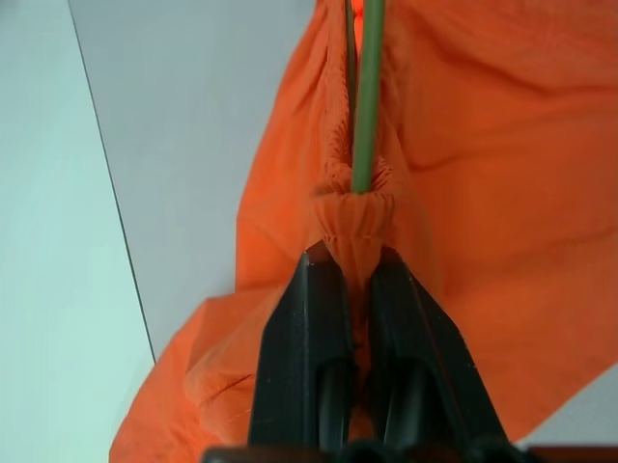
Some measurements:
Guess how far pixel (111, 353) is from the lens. Around 32.3 centimetres
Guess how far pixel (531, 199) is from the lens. Around 20.2 centimetres
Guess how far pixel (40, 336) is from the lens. Around 36.0 centimetres
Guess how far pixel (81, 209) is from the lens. Around 37.7 centimetres
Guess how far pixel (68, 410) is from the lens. Around 32.6 centimetres
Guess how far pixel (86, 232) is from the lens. Around 36.7 centimetres
